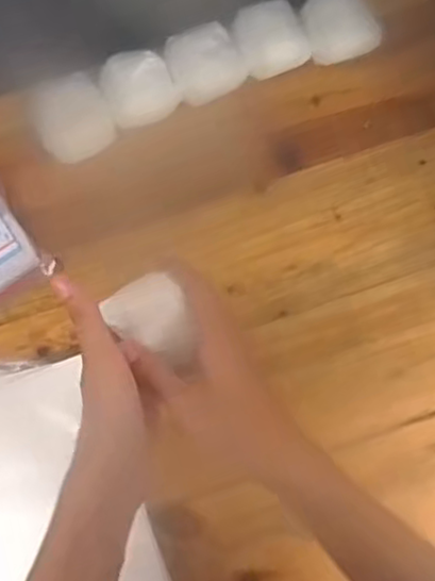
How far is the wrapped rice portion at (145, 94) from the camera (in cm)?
75.1
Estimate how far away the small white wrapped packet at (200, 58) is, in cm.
75.6
